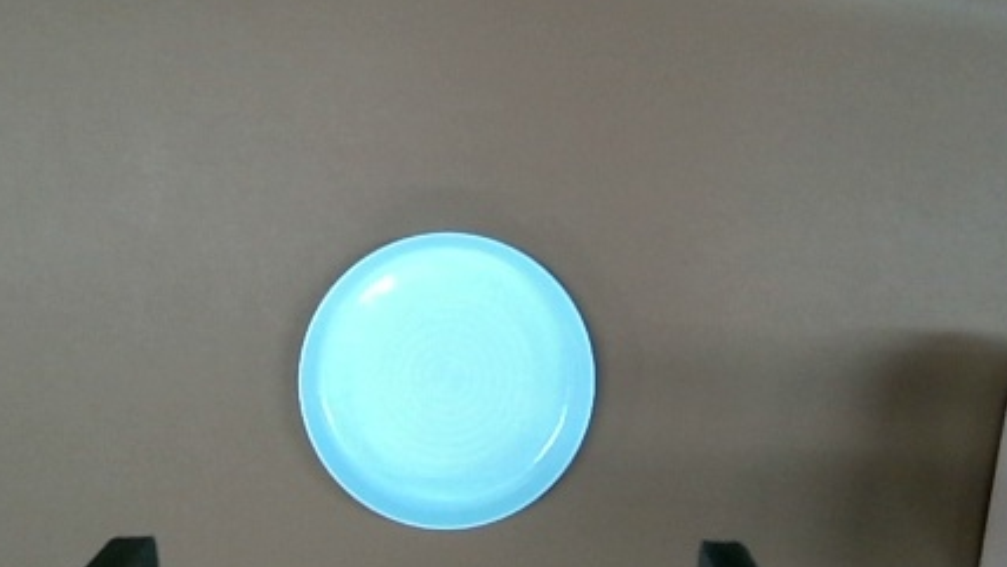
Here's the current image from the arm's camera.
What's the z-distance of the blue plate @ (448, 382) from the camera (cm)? around 58.5 cm
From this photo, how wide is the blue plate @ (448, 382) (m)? around 0.187 m
